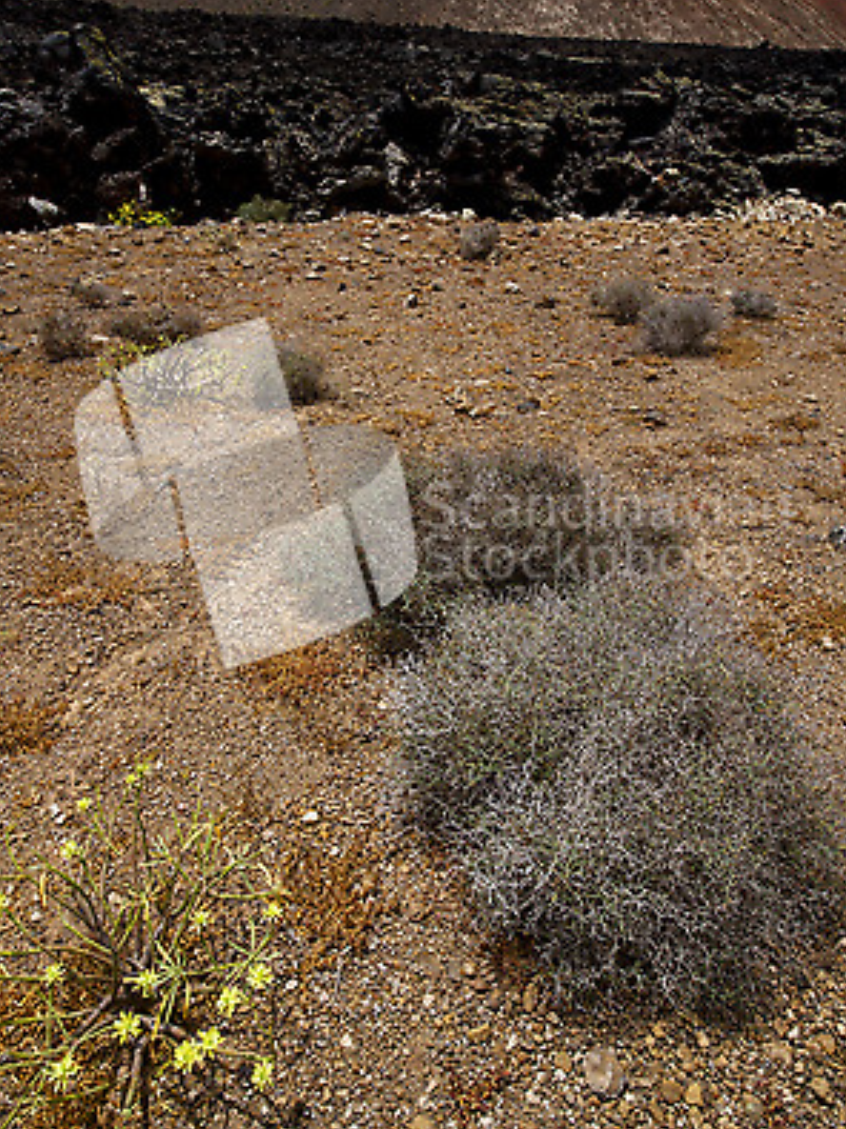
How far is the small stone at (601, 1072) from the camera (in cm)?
204.1
